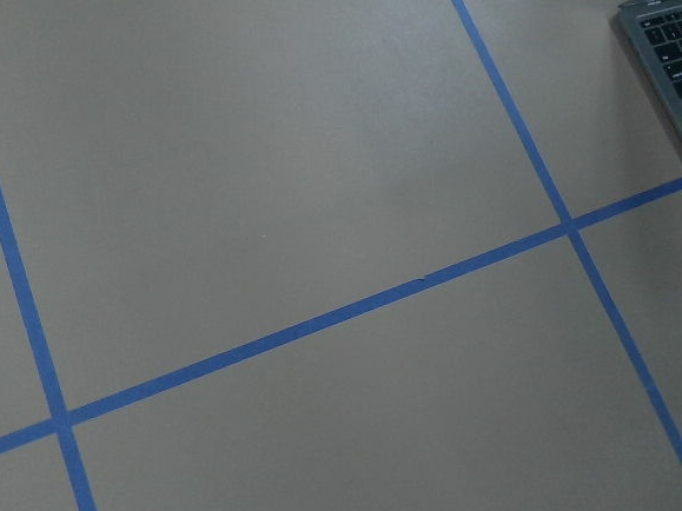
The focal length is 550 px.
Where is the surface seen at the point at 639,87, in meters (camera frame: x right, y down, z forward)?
(0.265, -0.149, 0.492)

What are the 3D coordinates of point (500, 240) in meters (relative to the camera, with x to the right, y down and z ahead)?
(0.126, -0.012, 0.437)

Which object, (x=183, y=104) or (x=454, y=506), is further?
(x=183, y=104)

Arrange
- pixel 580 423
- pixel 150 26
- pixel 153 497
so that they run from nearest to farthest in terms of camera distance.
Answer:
pixel 153 497 < pixel 580 423 < pixel 150 26

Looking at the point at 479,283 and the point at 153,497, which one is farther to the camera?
the point at 479,283

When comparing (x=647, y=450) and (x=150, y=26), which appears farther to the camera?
(x=150, y=26)

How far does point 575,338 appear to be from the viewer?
16.75 inches

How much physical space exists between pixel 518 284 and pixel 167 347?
0.881ft

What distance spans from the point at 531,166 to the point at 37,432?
41.9 cm

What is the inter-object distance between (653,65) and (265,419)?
44.8 centimetres

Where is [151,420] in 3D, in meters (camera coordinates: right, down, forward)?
(-0.129, 0.112, 0.367)

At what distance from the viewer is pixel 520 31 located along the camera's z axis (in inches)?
19.25

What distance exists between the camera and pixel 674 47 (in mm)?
497

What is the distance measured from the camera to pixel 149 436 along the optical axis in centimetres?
36.4

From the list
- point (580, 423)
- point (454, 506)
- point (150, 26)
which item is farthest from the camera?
point (150, 26)

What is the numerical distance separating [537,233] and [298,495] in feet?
0.888

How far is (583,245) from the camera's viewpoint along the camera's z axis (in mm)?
446

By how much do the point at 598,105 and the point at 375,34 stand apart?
0.204m

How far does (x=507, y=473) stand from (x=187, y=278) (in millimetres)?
270

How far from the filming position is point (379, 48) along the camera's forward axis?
0.465m

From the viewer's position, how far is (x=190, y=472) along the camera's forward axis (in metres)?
0.363

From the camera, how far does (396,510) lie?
0.375m

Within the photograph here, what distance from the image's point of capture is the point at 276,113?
436mm
